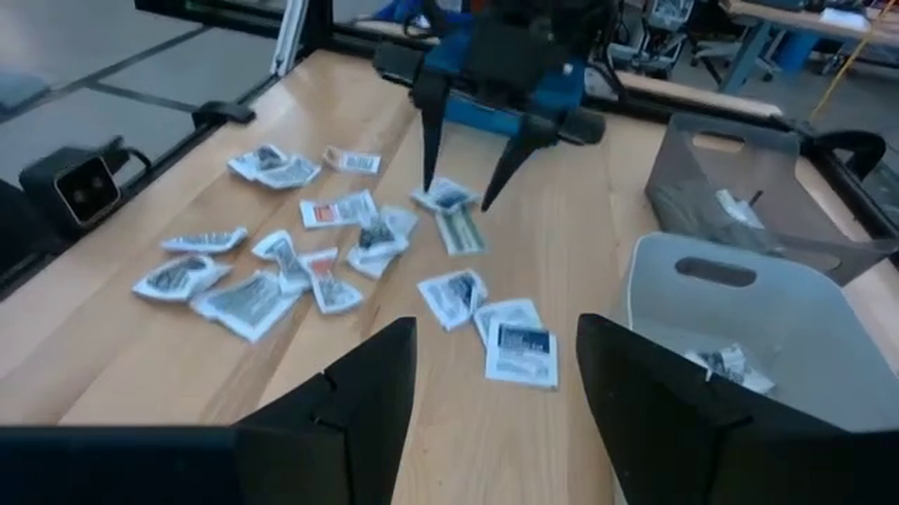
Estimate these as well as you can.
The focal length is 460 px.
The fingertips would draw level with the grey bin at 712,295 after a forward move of 203 millimeters.
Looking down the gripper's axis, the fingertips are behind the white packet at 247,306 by 183 millimeters.
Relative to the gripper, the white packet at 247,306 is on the left.
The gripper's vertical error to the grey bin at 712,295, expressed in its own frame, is 90 millimeters down.
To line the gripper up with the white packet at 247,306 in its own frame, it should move 152 millimeters to the left and 89 millimeters down.
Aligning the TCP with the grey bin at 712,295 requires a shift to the right.
